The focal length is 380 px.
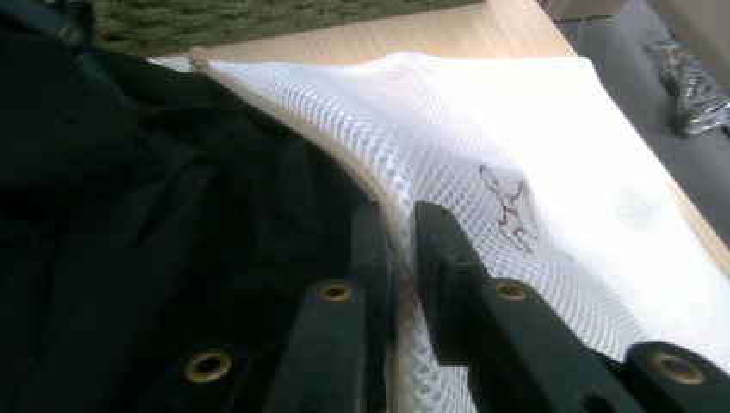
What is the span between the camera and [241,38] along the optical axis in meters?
0.28

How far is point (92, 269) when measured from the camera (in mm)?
142

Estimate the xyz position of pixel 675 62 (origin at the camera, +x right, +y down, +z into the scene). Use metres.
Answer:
(1.103, -0.508, 1.316)

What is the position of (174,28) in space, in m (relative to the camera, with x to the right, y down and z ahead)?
(-0.128, -0.120, 0.250)

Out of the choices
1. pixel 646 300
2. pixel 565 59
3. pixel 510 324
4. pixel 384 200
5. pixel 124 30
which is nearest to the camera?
pixel 510 324

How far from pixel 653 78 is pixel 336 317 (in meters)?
1.78

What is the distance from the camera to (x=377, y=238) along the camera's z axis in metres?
0.09

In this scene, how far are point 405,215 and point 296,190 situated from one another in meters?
0.07

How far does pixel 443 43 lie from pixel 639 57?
59.14 inches

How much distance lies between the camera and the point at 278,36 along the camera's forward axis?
0.29 m

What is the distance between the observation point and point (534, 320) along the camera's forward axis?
62 millimetres

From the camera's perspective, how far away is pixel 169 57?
0.26m

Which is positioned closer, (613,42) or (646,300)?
(646,300)

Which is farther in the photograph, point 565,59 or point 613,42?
point 613,42

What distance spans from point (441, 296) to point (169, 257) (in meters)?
0.12

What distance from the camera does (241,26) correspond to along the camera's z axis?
27.3cm

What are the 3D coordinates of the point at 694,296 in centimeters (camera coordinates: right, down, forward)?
(27.0, 7.4, 30.3)

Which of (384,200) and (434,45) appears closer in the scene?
(384,200)

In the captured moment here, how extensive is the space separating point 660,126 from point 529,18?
123.1 centimetres

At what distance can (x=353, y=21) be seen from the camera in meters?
0.32

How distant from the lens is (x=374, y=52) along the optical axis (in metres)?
0.32

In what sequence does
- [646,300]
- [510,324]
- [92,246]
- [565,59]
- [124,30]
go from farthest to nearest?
1. [565,59]
2. [646,300]
3. [124,30]
4. [92,246]
5. [510,324]

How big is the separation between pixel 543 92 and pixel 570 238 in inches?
5.78
